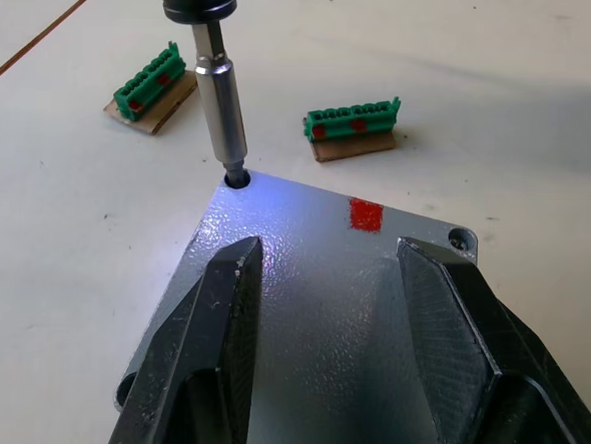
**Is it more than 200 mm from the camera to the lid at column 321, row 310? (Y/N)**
N

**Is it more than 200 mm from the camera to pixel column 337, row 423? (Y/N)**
N

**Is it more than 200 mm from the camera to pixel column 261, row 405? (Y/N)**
N

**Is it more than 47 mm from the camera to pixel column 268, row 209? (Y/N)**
Y

